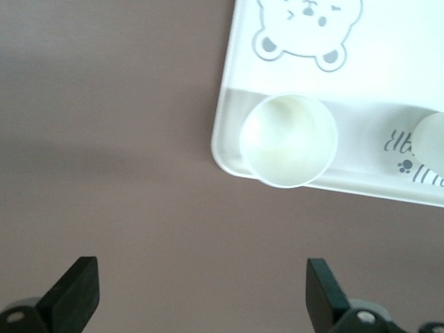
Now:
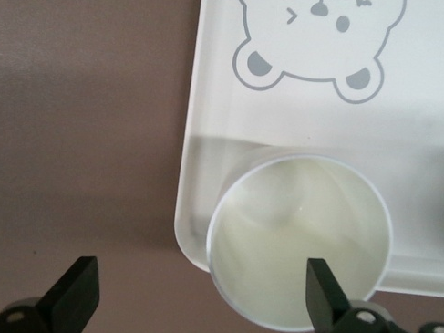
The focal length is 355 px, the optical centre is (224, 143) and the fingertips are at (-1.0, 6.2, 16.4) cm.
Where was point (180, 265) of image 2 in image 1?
[214, 172]
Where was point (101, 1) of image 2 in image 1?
[170, 0]
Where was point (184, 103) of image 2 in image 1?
[221, 67]
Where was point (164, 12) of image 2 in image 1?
[211, 9]
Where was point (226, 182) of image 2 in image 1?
[246, 117]
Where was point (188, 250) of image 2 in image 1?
[219, 160]
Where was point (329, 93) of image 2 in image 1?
[312, 65]
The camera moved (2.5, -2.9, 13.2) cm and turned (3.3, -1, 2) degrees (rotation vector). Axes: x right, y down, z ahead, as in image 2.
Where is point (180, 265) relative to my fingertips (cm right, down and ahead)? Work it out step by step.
In image 1: (214, 172)
Lens distortion: small
With the camera's turn undone = (214, 172) rotated by (-3.3, 1, -2) degrees = (222, 193)
Disparity in y = 193 − 265 = -72 px
Pixels from centre = 193 − 143 = 50 px
Depth = (focal length × move down − pixels from centre × move ahead) ÷ disparity = (355 × (-2.9) − 50 × 13.2) ÷ (-72) = (-1029.5 − 660) ÷ (-72) = -1689.5 ÷ (-72) = 23.5 cm
Right of the camera = (x − centre x) × depth ÷ focal length = (180 − 224) × 23.5 ÷ 355 = -2.9 cm
Down from the camera = (y − centre y) × depth ÷ focal length = (265 − 143) × 23.5 ÷ 355 = 8.1 cm
Offset = (right, down, depth) − fingertips = (-2.9, 8.1, 23.5) − (-1.0, 6.2, 16.4) = (-1.9, 1.9, 7.1) cm
Between the fingers? no
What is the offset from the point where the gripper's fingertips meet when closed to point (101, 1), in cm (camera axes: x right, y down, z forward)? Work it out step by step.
In image 1: (170, 0)
Lens distortion: small
With the camera's turn undone = (170, 0) rotated by (-3.3, 1, -2) degrees = (173, 25)
Disparity in x = 173 − 101 = 72 px
Pixels from centre = 173 − 224 = -51 px
Depth = (focal length × move right − pixels from centre × move ahead) ÷ disparity = (355 × 2.5 − (-51) × 13.2) ÷ 72 = (887.5 − (-673.2)) ÷ 72 = 1560.7 ÷ 72 = 21.7 cm
Right of the camera = (x − centre x) × depth ÷ focal length = (101 − 224) × 21.7 ÷ 355 = -7.5 cm
Down from the camera = (y − centre y) × depth ÷ focal length = (1 − 143) × 21.7 ÷ 355 = -8.7 cm
Offset = (right, down, depth) − fingertips = (-7.5, -8.7, 21.7) − (-1.0, 6.2, 16.4) = (-6.5, -14.9, 5.3) cm
Between the fingers? no
